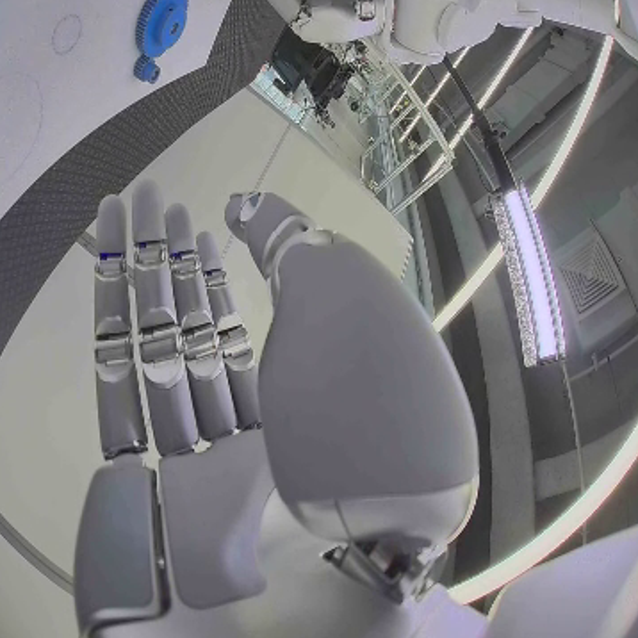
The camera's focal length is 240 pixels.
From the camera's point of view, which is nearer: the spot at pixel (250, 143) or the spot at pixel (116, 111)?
the spot at pixel (116, 111)
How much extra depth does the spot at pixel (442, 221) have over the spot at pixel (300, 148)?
156.7 cm
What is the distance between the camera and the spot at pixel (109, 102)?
12.8 cm
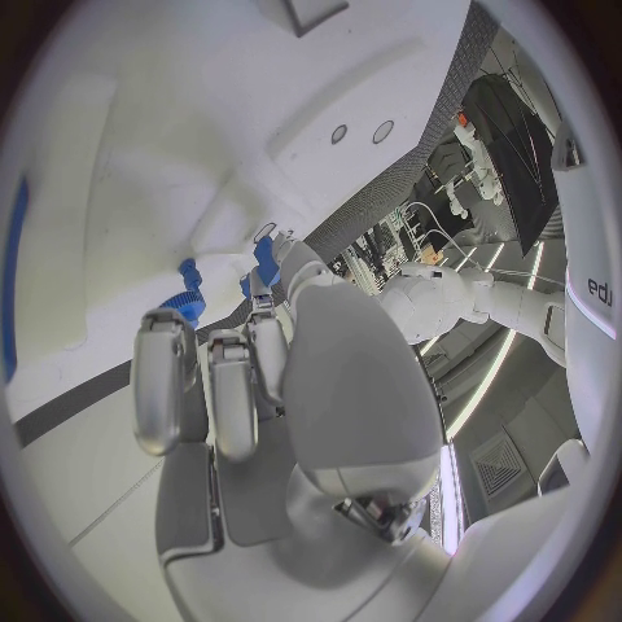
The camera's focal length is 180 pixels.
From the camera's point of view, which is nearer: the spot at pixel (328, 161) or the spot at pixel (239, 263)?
the spot at pixel (328, 161)
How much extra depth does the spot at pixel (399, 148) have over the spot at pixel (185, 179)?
8.5 cm
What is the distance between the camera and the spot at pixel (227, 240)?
12.3 cm
